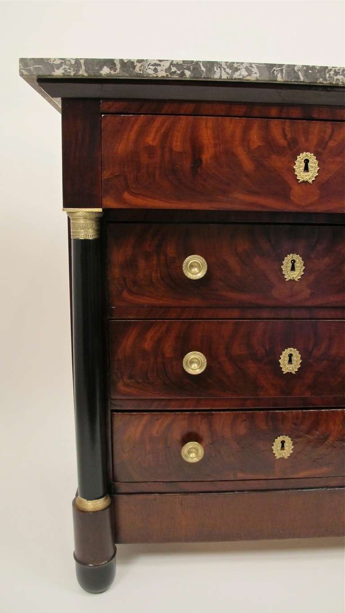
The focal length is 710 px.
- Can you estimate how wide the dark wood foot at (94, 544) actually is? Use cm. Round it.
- 7 cm
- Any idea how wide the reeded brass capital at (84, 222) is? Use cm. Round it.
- 6 cm
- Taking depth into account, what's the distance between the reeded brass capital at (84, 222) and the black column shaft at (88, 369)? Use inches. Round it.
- 10 in
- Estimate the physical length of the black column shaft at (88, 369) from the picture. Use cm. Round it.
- 44 cm
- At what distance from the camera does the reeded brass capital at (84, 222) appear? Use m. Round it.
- 1.16 m
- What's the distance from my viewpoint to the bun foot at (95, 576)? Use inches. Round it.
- 49 in
